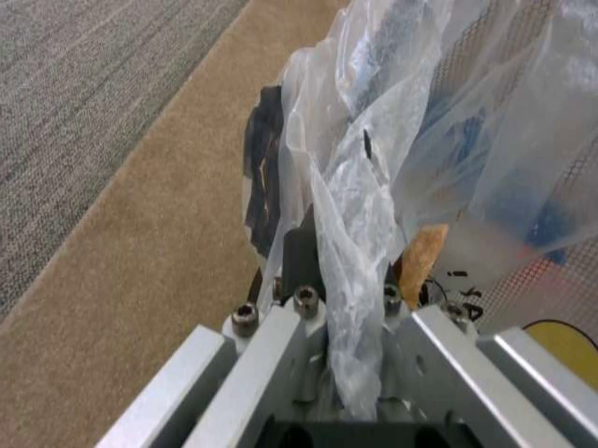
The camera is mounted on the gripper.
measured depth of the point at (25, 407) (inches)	11.2
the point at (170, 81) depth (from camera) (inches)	21.0
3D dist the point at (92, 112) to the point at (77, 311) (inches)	9.6
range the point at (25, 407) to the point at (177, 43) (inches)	19.6
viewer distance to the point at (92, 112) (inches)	17.8
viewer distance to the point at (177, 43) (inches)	23.0
